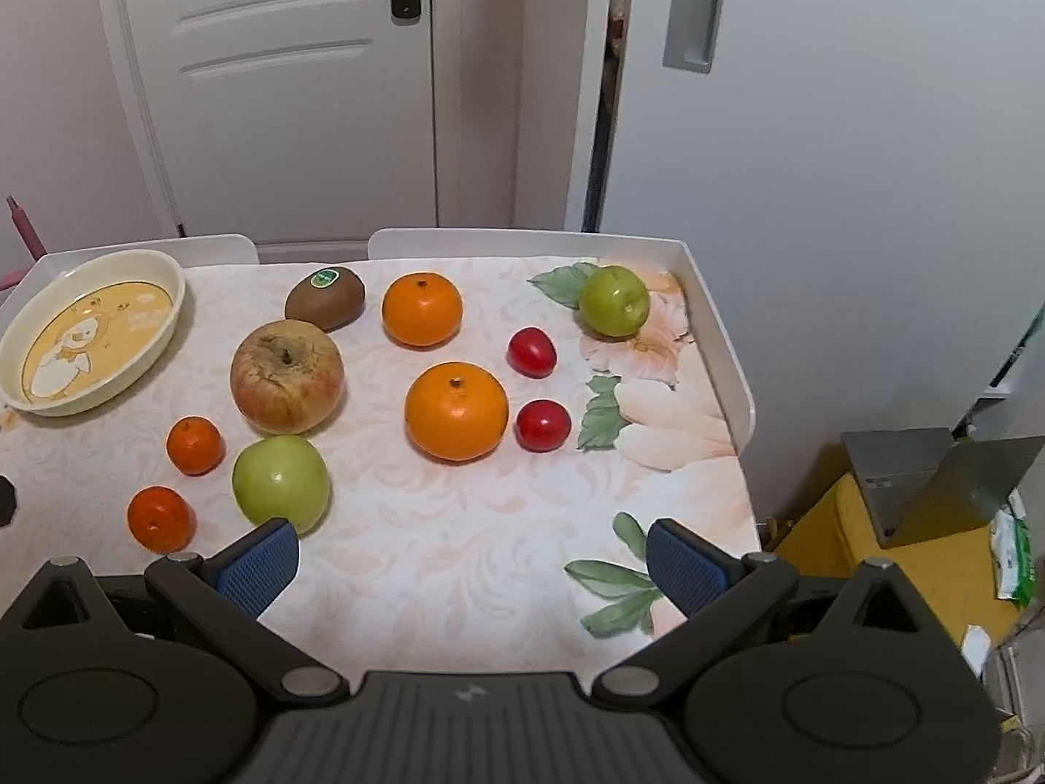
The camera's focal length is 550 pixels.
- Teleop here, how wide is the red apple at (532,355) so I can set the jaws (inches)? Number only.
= 1.3
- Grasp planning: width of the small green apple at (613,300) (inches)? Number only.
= 2.1
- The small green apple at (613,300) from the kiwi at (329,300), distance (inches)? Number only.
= 8.1
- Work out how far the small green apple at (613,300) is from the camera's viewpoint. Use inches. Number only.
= 14.7
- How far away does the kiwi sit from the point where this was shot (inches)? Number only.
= 15.2
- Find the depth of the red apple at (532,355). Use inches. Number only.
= 14.3
